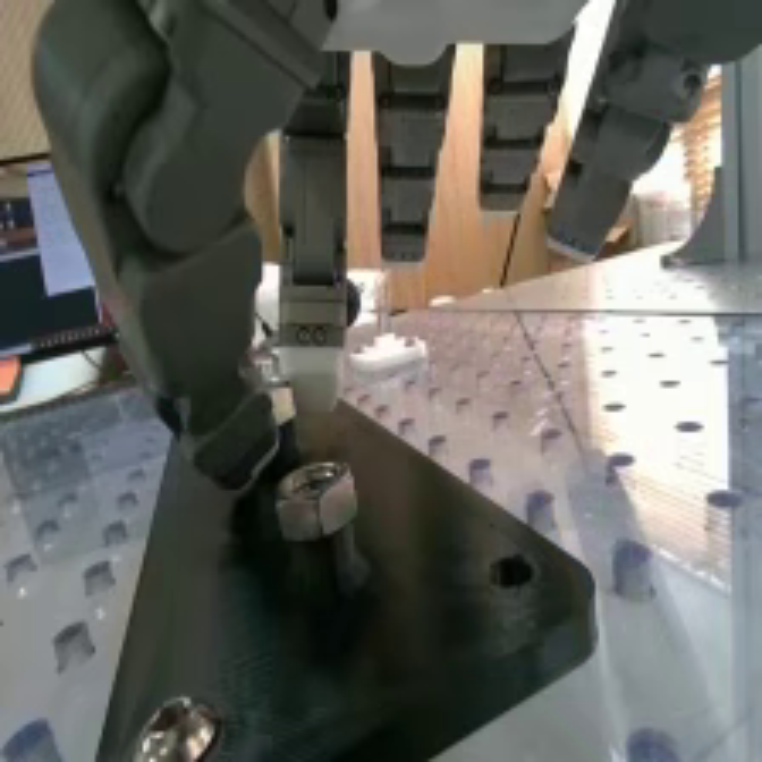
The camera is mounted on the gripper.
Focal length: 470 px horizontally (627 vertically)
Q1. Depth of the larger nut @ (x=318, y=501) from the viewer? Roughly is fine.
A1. 7 cm

